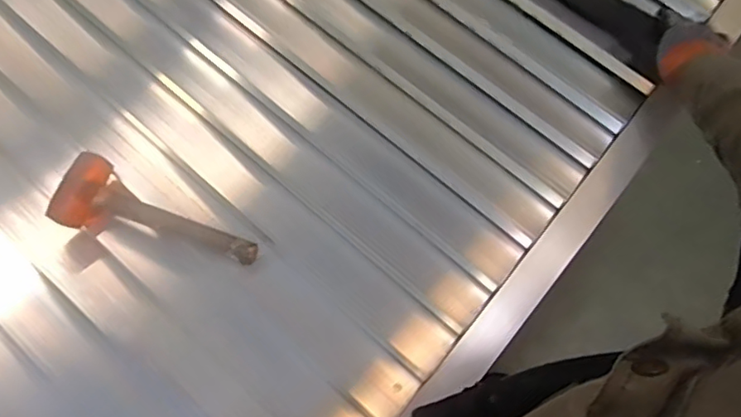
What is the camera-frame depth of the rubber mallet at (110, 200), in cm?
75.3
